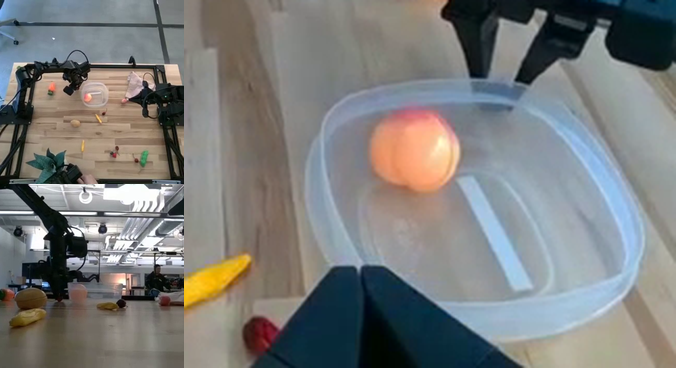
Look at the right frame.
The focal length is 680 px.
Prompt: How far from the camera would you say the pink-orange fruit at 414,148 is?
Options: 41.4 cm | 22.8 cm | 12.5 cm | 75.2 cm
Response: 41.4 cm

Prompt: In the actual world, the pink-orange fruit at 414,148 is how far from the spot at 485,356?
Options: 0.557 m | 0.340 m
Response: 0.340 m

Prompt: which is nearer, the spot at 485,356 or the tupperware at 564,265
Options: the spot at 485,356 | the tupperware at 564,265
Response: the spot at 485,356

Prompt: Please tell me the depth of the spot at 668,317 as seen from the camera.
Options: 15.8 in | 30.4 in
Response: 15.8 in

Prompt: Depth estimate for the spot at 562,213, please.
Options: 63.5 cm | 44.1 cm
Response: 44.1 cm

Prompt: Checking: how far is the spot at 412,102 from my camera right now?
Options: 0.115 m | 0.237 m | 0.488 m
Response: 0.488 m

